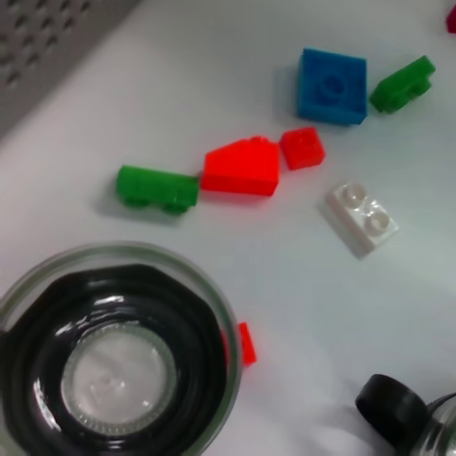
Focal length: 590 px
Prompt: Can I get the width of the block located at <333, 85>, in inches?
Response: 1.3 in.

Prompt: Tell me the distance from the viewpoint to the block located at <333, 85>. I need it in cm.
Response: 27.7 cm.

